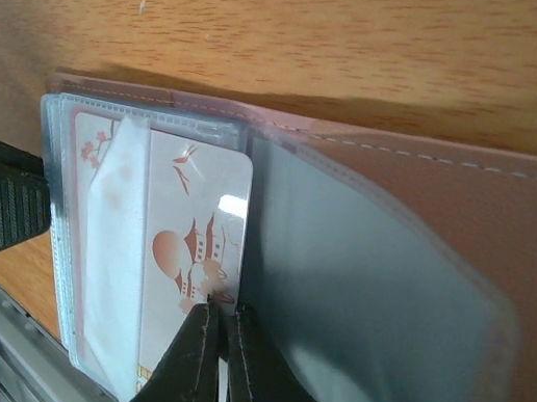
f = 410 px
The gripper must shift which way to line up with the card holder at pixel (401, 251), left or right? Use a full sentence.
To reach the card holder at pixel (401, 251), the hand has to go right.
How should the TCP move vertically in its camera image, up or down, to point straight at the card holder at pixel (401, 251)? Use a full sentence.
In the camera picture, the jaws need to travel toward the card holder at pixel (401, 251) by going up.
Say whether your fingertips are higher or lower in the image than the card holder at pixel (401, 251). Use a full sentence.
In the image, the fingertips appear lower than the card holder at pixel (401, 251).
